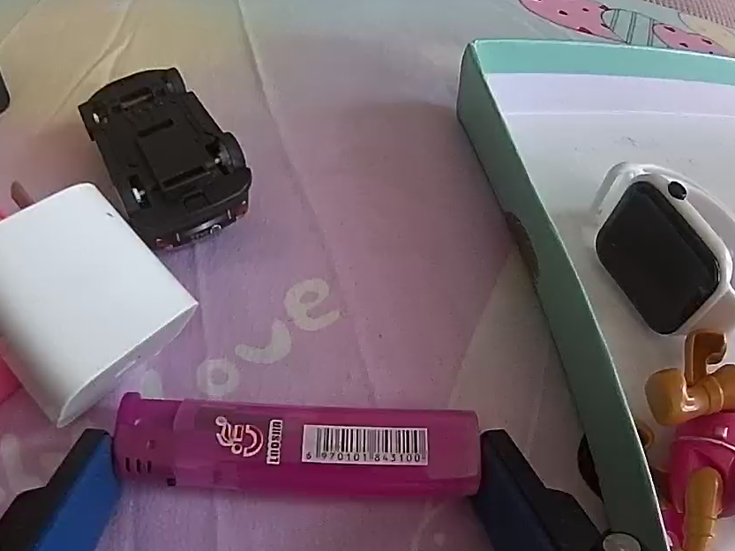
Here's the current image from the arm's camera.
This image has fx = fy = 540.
Query: Looking at this photo, is the upturned black toy car or the pink lighter farther from where the picture was taken? Reply in plain English.
Result: I think the upturned black toy car.
Query: I'd like to know the distance between the upturned black toy car at (169,167) and the pink lighter at (297,444). Reply in plain English.
Result: They're about 77 millimeters apart.
Query: need distance the teal tray at (536,233) to the white watch at (681,250)
Reply in plain English.
Result: 40 millimeters or so.
Query: Does the pink lighter fit in 40 millimeters of space side to side? Yes or no?
Result: Yes.
Query: Please tell me the depth of the white charger as seen from the camera. Reply in plain English.
Result: I'd say 109 millimeters.
Query: How much distance separates the camera from the teal tray? Reply in plain English.
Result: Depth: 127 millimeters.
